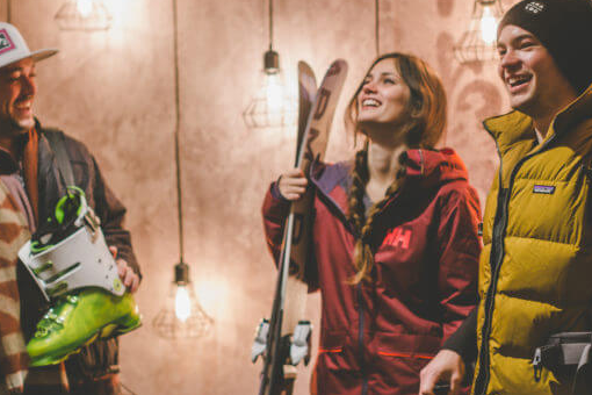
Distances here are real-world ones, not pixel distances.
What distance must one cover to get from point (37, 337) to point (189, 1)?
1659 mm

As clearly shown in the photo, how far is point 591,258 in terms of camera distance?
3.79ft

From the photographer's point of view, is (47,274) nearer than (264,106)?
Yes

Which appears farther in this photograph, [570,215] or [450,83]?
[450,83]

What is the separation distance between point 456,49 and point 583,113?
1.33 m

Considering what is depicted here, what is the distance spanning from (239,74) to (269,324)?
1.26 m

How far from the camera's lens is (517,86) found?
131 centimetres

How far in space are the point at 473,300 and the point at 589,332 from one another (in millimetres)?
520

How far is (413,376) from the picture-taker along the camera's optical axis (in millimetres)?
1678

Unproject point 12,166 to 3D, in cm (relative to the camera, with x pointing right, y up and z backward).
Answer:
(-83, 9, -180)

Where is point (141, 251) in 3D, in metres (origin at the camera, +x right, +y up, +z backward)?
(-0.71, -0.25, -2.83)

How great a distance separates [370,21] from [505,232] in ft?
4.93

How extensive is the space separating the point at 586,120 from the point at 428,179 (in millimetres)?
576

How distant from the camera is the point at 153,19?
9.11 feet

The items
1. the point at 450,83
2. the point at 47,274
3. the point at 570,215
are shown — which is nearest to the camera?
the point at 570,215

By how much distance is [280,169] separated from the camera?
268 centimetres

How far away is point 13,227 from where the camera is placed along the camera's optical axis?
173cm

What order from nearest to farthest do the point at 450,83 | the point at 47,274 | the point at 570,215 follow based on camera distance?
the point at 570,215 < the point at 47,274 < the point at 450,83

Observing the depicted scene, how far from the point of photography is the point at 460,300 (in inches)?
65.6

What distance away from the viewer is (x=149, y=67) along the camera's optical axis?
9.18ft

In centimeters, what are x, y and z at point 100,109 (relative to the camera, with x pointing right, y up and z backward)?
(-90, 40, -285)

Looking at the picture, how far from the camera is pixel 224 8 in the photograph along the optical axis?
2.71 meters

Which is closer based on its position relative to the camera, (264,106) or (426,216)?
(426,216)
